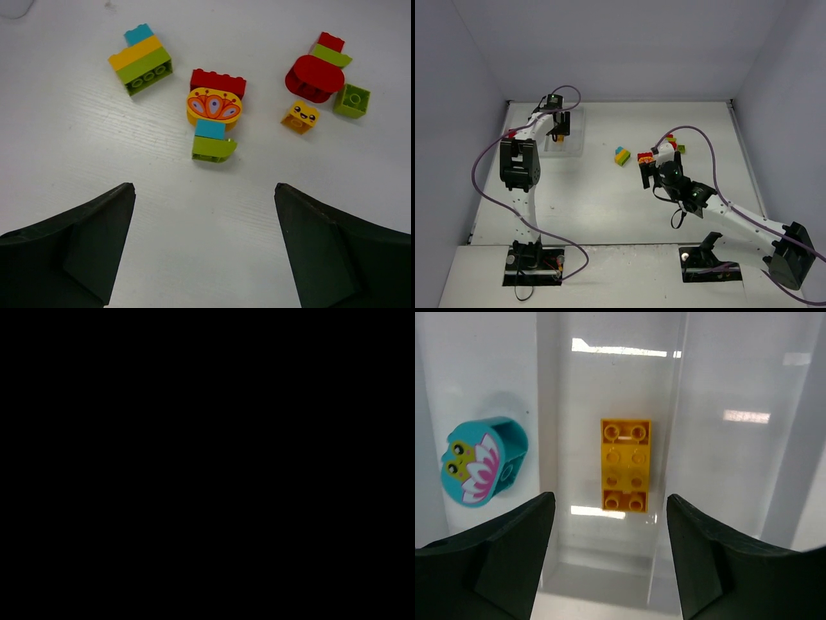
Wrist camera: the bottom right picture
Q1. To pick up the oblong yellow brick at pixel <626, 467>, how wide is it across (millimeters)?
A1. approx. 31 mm

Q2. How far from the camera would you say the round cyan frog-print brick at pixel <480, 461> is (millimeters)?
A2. approx. 161 mm

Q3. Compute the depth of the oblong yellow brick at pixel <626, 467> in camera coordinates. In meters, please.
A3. approx. 0.160 m

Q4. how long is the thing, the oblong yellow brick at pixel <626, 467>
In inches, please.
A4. approx. 2.4 in

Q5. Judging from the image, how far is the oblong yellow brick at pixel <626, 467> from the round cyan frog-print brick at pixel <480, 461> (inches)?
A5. approx. 3.7 in

